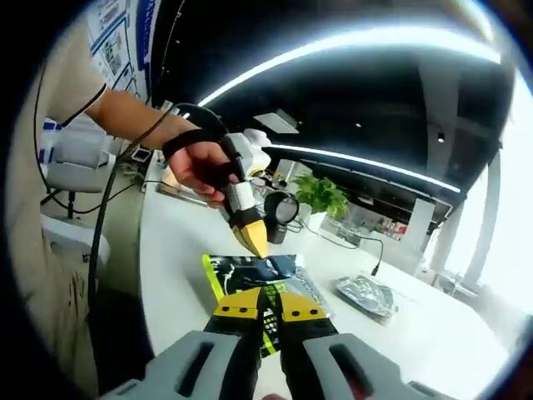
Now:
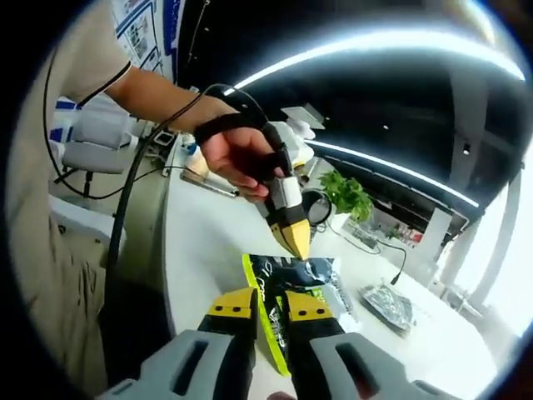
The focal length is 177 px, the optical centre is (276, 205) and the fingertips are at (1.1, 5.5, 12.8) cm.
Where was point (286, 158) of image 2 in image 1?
[239, 166]
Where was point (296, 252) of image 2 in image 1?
[254, 250]
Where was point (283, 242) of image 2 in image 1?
[243, 243]
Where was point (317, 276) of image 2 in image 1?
[279, 271]
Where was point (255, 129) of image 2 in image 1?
[212, 142]
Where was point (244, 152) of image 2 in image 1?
[203, 163]
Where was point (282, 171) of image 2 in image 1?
[236, 177]
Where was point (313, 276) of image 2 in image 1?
[275, 271]
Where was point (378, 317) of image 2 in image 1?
[354, 306]
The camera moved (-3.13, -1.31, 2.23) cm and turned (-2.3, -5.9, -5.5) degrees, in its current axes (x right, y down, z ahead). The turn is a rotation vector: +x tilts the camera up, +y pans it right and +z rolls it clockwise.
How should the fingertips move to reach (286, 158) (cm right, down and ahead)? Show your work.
Match in image 1: (239, 166)
Lens distortion: too large to triangulate
Depth by eye: about 20.1 cm
Right of the camera = (x - centre x) * depth / focal length = (286 - 276) * 20.1 / 177 = 1.1 cm
Down from the camera = (y - centre y) * depth / focal length = (158 - 205) * 20.1 / 177 = -5.3 cm
From the fingertips = (right, down, depth) - fingertips = (1.1, -5.3, 20.1) - (1.1, 5.5, 12.8) = (0.0, -10.8, 7.3) cm
If I closed now, would that point be between the fingertips? no
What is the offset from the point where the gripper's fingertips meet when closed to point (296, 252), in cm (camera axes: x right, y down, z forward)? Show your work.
Match in image 1: (254, 250)
Lens distortion: small
Without the rotation = (254, 250) rotated by (2.3, 5.9, 5.5) degrees = (269, 241)
Parallax in x = 269 - 296 = -27 px
Pixels from centre = 269 - 276 = -7 px
Depth = (focal length * move right - pixels from centre * move ahead) / parallax = (177 * (-3.13) - (-7) * 2.23) / (-27) = (-554.01 - (-15.61)) / (-27) = -538.4 / (-27) = 19.9 cm
Right of the camera = (x - centre x) * depth / focal length = (296 - 276) * 19.9 / 177 = 2.2 cm
Down from the camera = (y - centre y) * depth / focal length = (252 - 205) * 19.9 / 177 = 5.3 cm
From the fingertips = (right, down, depth) - fingertips = (2.2, 5.3, 19.9) - (1.1, 5.5, 12.8) = (1.1, -0.2, 7.1) cm
If I closed now, would that point be between the fingertips? no
